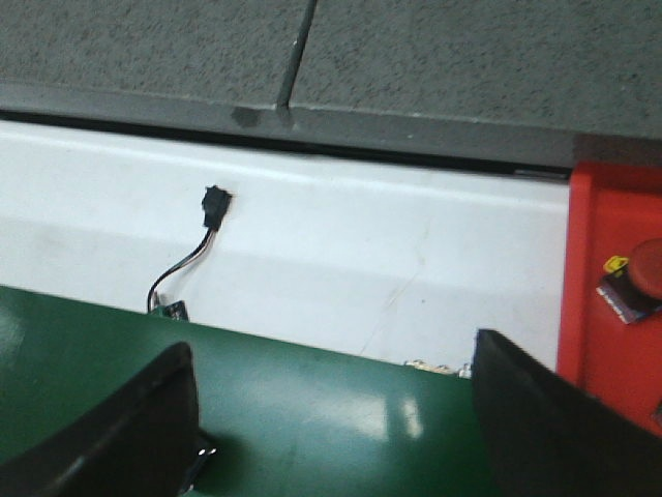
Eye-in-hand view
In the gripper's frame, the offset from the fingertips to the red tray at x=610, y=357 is 0.191 meters right, 0.132 meters down and 0.207 meters forward.
